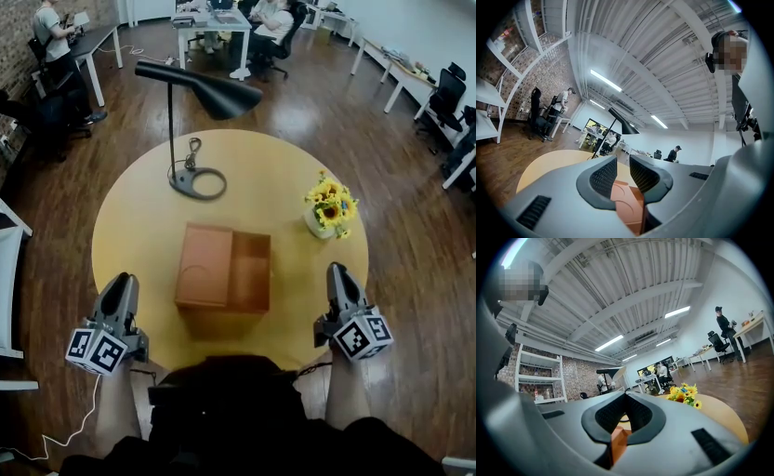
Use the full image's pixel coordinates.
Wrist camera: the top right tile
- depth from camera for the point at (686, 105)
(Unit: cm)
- Approx. 212.4cm.
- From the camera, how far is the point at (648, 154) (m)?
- Approx. 3.253m.
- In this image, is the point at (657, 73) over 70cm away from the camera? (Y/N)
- Y.
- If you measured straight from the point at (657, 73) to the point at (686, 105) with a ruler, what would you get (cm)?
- Approx. 165.4cm.
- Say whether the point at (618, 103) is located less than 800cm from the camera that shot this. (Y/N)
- Y.
